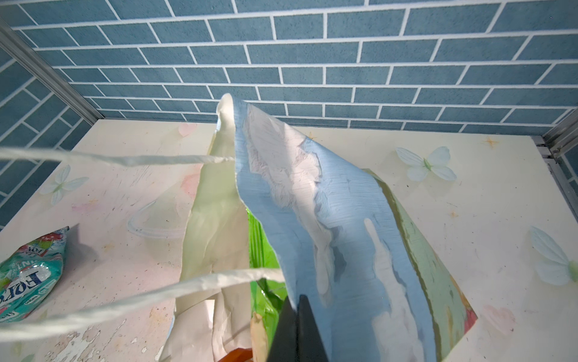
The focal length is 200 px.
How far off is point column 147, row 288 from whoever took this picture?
about 34.2 centimeters
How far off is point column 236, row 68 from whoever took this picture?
about 42.1 centimeters
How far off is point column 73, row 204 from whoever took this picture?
about 44.9 centimeters
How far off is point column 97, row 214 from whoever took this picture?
about 42.7 centimeters
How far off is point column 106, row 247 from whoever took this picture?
about 38.5 centimeters
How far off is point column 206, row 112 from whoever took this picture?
about 54.0 centimeters
